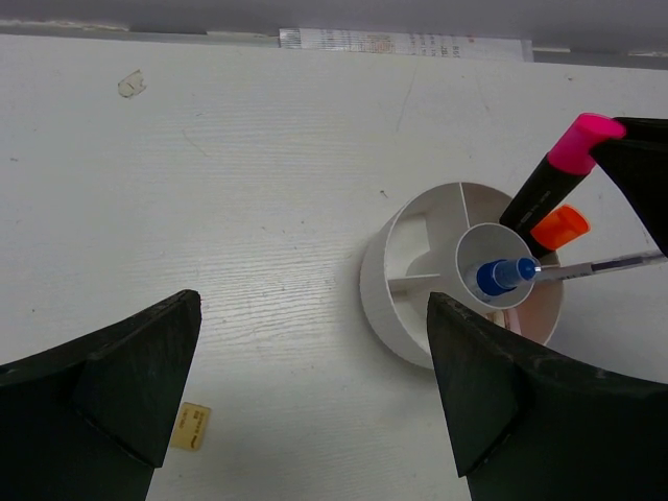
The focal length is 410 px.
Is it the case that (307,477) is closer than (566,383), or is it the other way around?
(566,383)

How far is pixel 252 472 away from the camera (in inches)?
13.04

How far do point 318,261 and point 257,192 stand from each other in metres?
0.09

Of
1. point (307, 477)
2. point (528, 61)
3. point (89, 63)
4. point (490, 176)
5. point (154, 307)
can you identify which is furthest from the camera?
point (528, 61)

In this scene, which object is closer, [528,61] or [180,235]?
[180,235]

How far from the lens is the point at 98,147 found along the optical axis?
1.221ft

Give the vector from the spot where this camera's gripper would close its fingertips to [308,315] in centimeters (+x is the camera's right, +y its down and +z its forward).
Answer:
(-1.1, 3.9, 22.2)

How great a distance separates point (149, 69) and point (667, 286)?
1.974ft

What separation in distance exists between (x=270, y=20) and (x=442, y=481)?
0.49 m

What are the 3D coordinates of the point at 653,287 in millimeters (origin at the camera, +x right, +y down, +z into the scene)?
(365, 37, 452)

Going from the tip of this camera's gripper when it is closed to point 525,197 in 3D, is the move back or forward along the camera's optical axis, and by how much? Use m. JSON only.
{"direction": "forward", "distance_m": 0.130}

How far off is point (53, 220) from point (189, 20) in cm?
25.3

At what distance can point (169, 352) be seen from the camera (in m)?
0.12

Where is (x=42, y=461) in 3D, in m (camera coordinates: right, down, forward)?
(-0.049, 0.036, 0.069)

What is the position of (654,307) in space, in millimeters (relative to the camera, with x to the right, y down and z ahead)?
(362, 58, 445)

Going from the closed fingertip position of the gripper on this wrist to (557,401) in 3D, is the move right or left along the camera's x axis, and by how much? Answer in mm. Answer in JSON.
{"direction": "right", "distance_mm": 42}

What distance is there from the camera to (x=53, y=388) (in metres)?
0.07

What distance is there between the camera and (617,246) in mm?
456

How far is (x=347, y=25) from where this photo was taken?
1.525ft

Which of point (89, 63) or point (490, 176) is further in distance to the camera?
point (490, 176)

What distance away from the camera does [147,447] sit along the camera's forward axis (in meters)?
0.11

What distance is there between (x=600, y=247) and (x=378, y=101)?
0.968 feet

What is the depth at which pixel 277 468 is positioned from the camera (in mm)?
335

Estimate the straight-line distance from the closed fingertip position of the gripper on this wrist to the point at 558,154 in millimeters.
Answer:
184

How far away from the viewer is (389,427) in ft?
1.18

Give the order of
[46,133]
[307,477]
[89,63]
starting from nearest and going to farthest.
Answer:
[307,477] → [46,133] → [89,63]

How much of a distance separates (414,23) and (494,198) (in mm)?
265
